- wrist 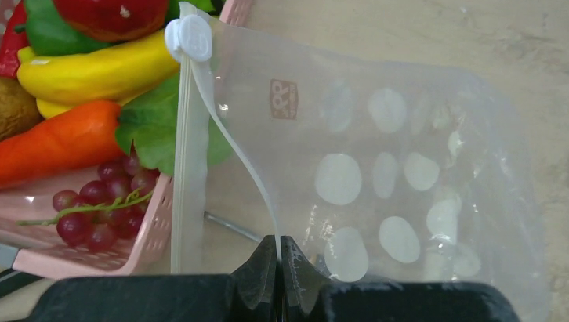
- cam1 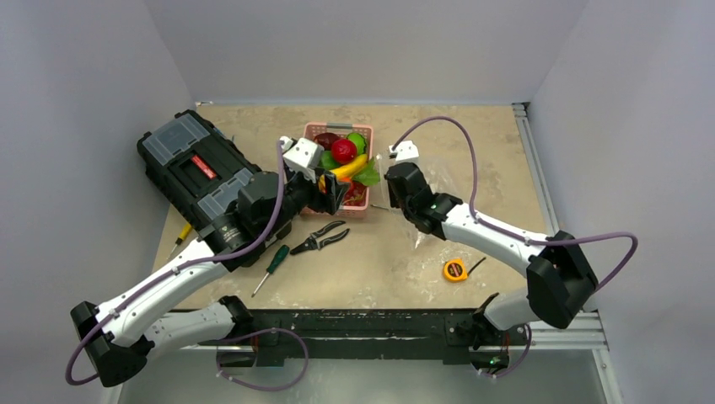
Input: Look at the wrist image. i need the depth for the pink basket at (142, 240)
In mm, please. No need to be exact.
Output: 193
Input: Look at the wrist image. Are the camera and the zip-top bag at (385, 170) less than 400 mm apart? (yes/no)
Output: Yes
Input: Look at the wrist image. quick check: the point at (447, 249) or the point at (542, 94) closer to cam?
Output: point at (447, 249)
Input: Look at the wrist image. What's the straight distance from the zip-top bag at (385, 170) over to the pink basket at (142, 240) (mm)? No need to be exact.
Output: 173
